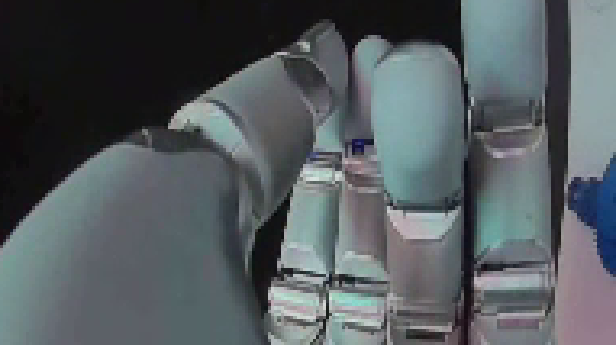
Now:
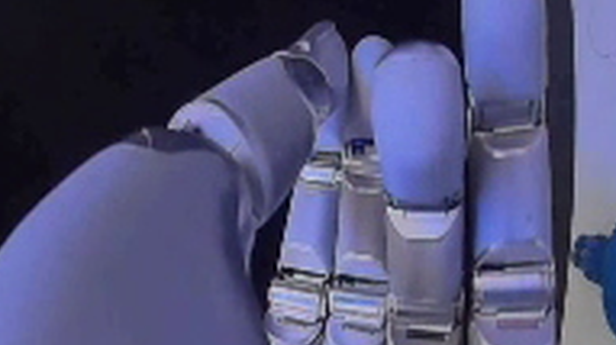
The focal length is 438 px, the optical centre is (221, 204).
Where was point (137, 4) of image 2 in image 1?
out of view
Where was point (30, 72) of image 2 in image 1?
[31, 42]
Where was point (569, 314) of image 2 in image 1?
[563, 258]
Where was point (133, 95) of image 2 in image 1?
[134, 61]
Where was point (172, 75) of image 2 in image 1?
[172, 42]
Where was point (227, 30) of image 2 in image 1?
out of view
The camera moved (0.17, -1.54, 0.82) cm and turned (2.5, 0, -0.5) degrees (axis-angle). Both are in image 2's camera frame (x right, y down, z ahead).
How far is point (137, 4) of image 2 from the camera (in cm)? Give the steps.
In image 1: out of view, so can't triangulate
Depth ≈ 69.9 cm
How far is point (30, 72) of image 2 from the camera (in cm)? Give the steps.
In image 1: (31, 42)
Lens distortion: too large to triangulate
Depth ≈ 70.3 cm
